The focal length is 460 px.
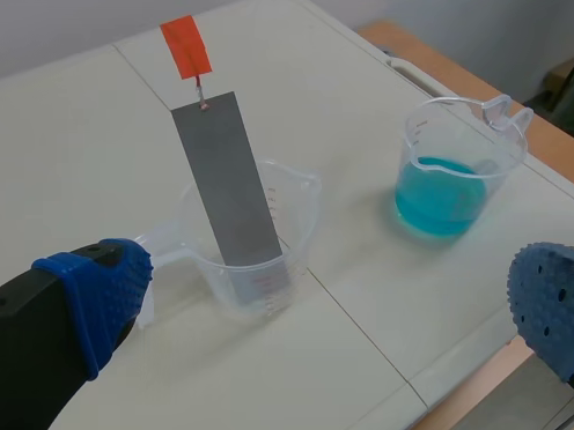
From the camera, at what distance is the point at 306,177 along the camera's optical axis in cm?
31.1

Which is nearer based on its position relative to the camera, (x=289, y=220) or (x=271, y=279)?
(x=271, y=279)

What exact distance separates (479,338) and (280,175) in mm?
193

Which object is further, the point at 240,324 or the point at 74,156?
the point at 74,156

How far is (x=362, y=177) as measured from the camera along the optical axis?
0.445 m

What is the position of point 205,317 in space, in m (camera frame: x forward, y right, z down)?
(0.345, -0.063, 0.079)

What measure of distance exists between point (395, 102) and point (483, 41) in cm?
94.0

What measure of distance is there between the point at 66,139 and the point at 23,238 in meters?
0.128

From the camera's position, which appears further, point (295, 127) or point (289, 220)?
point (295, 127)

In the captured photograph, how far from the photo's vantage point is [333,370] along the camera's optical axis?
320mm

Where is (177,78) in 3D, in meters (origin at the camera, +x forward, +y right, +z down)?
(0.543, -0.128, -0.160)

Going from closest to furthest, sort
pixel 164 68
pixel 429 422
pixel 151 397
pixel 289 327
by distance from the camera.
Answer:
pixel 151 397 → pixel 289 327 → pixel 429 422 → pixel 164 68

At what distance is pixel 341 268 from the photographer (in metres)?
0.376

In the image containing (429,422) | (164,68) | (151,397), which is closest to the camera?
(151,397)

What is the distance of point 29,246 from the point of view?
0.386 metres

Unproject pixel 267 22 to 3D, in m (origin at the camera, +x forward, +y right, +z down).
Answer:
(0.625, -0.025, -0.257)

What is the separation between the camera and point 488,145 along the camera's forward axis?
0.390 meters

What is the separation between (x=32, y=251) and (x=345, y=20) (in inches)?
32.52

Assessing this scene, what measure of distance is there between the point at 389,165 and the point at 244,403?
0.268 m

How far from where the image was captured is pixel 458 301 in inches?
14.03

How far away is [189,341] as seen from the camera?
0.332m

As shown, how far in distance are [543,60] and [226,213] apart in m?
1.614

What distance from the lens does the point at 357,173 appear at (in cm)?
44.8
